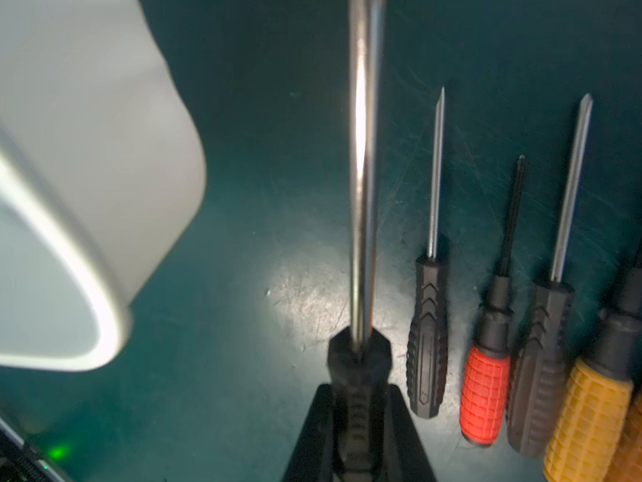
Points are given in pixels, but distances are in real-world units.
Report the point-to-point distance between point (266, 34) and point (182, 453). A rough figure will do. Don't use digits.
twenty-seven centimetres
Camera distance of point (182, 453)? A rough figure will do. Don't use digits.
twenty-five centimetres
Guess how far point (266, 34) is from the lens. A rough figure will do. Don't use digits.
seventeen centimetres
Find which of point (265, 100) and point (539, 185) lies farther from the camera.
point (265, 100)
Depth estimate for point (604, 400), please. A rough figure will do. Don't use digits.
twelve centimetres
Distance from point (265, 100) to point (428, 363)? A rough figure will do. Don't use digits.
fifteen centimetres
